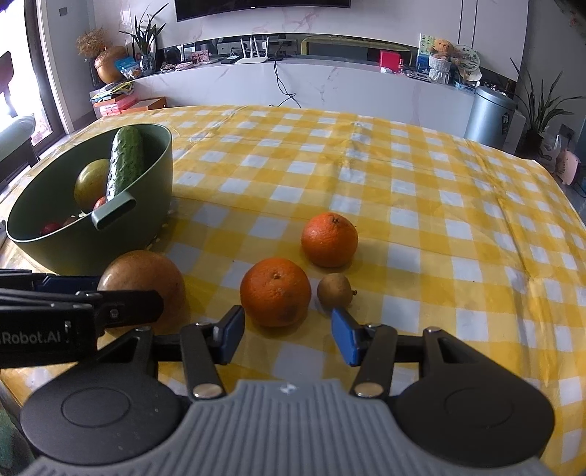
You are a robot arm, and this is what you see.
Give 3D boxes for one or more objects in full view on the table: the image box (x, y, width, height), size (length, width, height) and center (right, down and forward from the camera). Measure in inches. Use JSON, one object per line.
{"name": "orange fruit", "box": [240, 258, 72, 69], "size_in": [1.7, 1.5, 1.4], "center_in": [-0.4, 1.6, 7.0]}
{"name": "small brown fruit", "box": [317, 273, 40, 37], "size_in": [0.9, 0.9, 0.9], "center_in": [1.1, 1.6, 7.4]}
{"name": "orange fruit", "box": [301, 212, 57, 56], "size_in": [1.6, 1.2, 1.4], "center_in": [1.1, 0.2, 8.4]}

